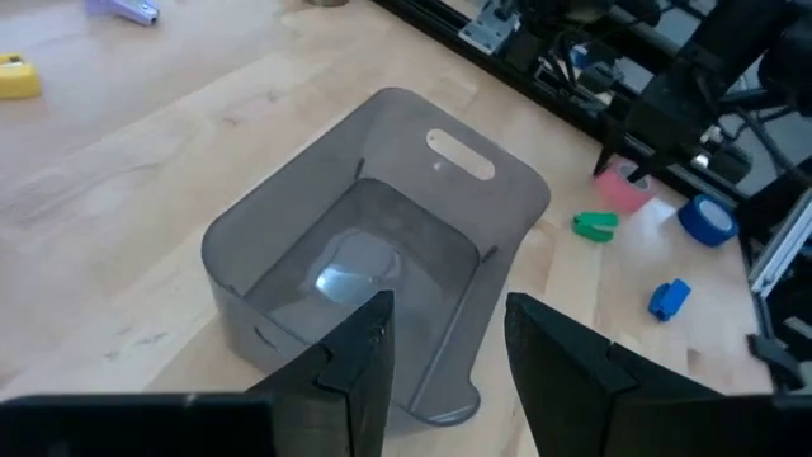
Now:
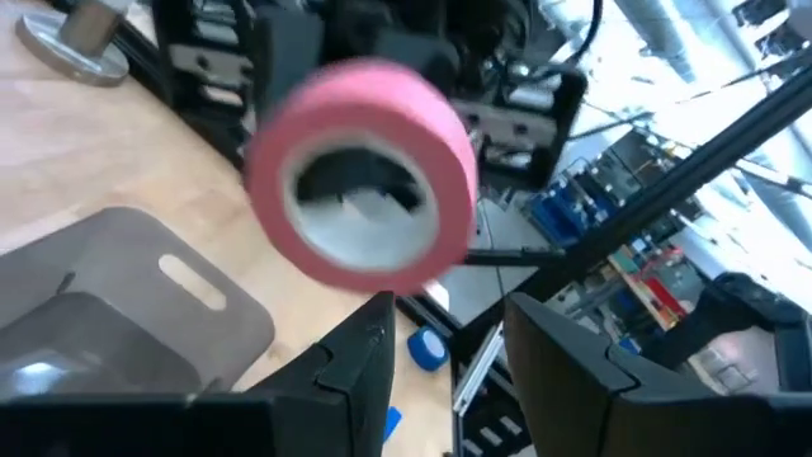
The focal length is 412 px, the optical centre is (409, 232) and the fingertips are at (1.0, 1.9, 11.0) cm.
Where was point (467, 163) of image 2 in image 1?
out of view
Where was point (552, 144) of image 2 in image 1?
out of view
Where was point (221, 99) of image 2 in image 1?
out of view
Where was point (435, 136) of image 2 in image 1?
out of view
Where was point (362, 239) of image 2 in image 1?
out of view
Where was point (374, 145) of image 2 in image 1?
out of view
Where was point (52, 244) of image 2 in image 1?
[342, 132]
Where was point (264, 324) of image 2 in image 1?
[537, 187]
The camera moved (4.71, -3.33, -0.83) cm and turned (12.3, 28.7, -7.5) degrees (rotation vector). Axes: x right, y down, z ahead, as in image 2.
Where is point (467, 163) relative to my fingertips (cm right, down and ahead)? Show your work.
In image 1: out of view, so can't triangulate
Estimated depth ≈ 10.2 cm
Right of the camera = (x − centre x) × depth / focal length = (467 − 409) × 10.2 / 412 = 1.4 cm
Down from the camera = (y − centre y) × depth / focal length = (163 − 232) × 10.2 / 412 = -1.7 cm
From the fingertips = (right, down, depth) − fingertips = (1.4, -1.7, 10.2) − (1.0, 1.9, 11.0) = (0.4, -3.6, -0.8) cm
Between the fingers? no
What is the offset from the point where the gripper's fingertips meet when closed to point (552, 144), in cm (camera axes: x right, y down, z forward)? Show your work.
In image 1: out of view, so can't triangulate
Estimated depth ≈ 17.8 cm
Right of the camera = (x − centre x) × depth / focal length = (552 − 409) × 17.8 / 412 = 6.2 cm
Down from the camera = (y − centre y) × depth / focal length = (144 − 232) × 17.8 / 412 = -3.8 cm
From the fingertips = (right, down, depth) − fingertips = (6.2, -3.8, 17.8) − (1.0, 1.9, 11.0) = (5.2, -5.7, 6.8) cm
Between the fingers? no
